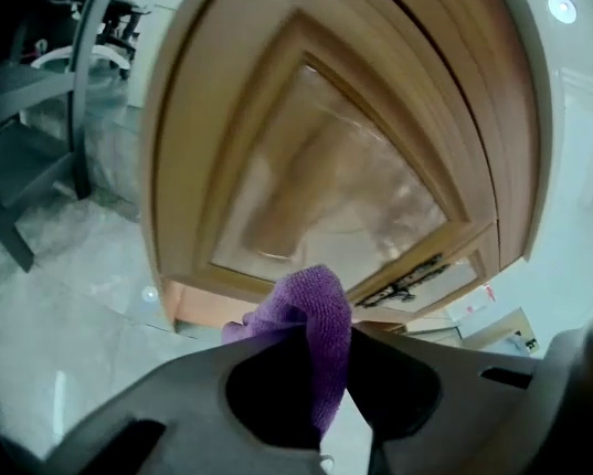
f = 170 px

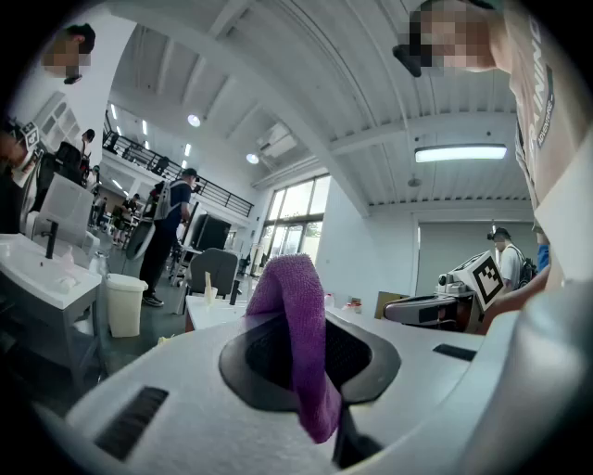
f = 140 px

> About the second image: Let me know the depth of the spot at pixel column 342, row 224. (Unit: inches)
About 145.8 in
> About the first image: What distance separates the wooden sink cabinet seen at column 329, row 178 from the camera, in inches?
About 4.5 in
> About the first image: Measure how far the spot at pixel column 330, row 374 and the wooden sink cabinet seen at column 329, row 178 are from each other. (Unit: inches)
About 4.8 in
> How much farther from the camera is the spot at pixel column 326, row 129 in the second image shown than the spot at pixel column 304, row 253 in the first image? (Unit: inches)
57.9 in
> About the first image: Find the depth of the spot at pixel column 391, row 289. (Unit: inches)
About 8.0 in
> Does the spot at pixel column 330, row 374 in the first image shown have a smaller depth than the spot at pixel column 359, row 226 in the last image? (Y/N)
Y
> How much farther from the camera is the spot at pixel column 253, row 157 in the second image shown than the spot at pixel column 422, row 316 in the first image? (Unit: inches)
198.9 in
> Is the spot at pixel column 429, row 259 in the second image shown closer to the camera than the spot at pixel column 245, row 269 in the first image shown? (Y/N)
N
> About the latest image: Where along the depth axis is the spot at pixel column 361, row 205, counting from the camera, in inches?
About 110.5 in
